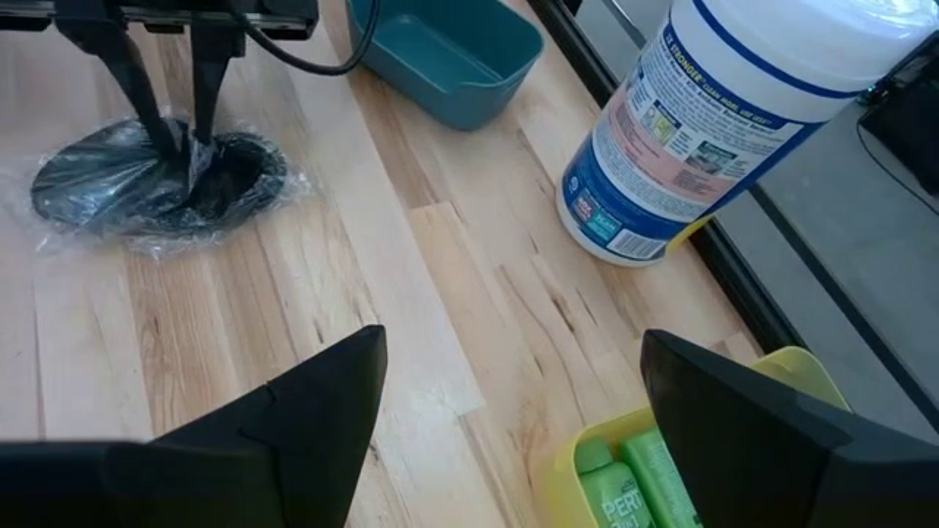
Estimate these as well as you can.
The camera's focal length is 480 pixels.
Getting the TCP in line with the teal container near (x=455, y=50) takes 0.024m left and 0.089m up.
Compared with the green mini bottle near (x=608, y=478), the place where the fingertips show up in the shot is higher.
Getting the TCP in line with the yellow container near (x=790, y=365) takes 0.188m right and 0.104m down.
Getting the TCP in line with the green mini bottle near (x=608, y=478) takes 0.069m right and 0.154m down.
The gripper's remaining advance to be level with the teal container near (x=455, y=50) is 0.390m.
